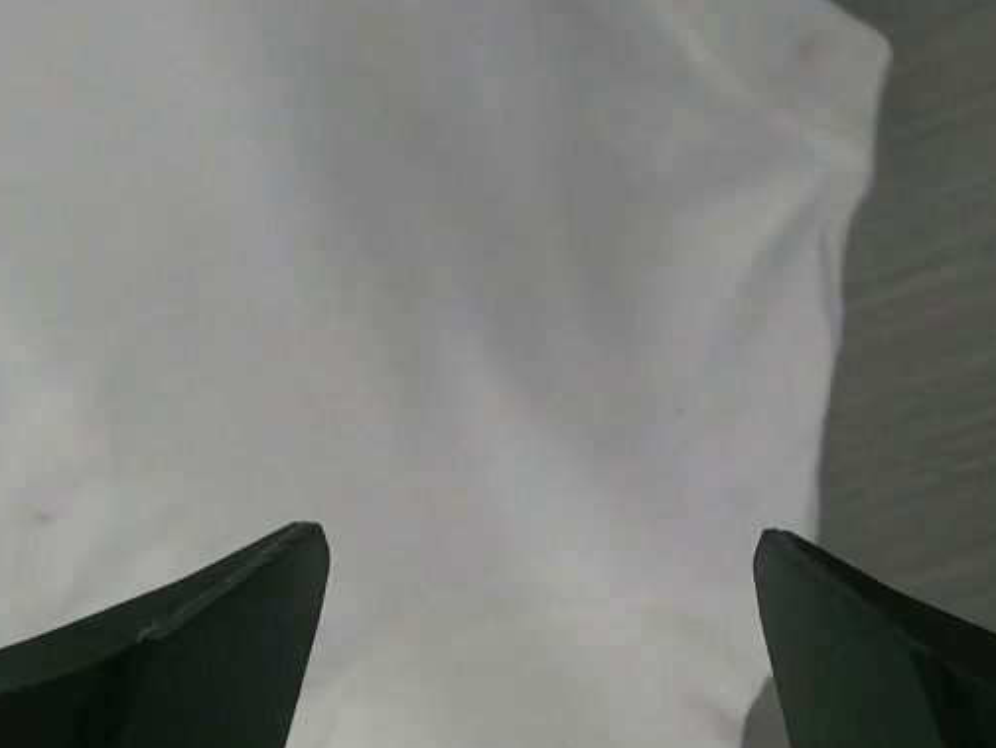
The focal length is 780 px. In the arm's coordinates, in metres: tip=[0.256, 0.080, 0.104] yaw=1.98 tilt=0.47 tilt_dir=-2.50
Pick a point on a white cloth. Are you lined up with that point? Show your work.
White cloth: at (452, 273)
Spot straight below the gripper: (574, 392)
Error right in the image: about -0.035 m
Error up in the image: about 0.035 m
Image right, in the arm's axes = (cos(yaw), sin(yaw)) = (cos(1.98), sin(1.98)) = (-0.398, 0.917)
Image up, in the arm's axes = (-sin(yaw), cos(yaw)) = (-0.917, -0.398)
Move = error right * image right + error up * image up = -0.035 * (-0.398, 0.917) + 0.035 * (-0.917, -0.398) = (-0.018, -0.046) m
Goal = tip + move = (0.256, 0.080) + (-0.018, -0.046) = (0.238, 0.034) m
Distance to move = sqrt((-0.018)^2 + (-0.046)^2) = 0.049 m
Lined up (within 0.02 m)? 0.049 >= 0.02, so no
